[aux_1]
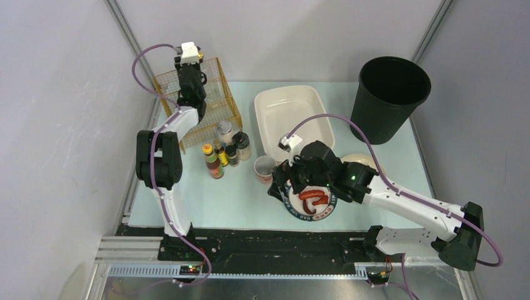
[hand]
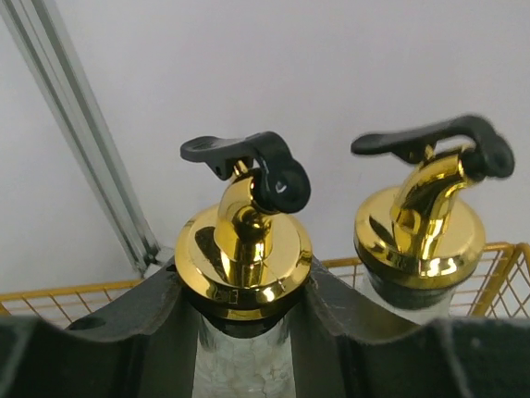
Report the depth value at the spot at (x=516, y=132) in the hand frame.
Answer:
0.263 m
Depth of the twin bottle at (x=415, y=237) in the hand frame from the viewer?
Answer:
0.108 m
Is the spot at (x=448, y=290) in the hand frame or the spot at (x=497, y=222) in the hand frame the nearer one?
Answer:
the spot at (x=448, y=290) in the hand frame
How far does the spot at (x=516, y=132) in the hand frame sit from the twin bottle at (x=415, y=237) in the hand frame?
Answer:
0.205 m
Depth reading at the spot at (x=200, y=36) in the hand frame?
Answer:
0.293 m
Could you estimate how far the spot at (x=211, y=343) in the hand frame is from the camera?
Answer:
0.122 m
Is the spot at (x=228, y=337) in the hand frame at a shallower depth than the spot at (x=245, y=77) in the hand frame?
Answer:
yes
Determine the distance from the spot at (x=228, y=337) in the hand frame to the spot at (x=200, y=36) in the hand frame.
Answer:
0.242 m
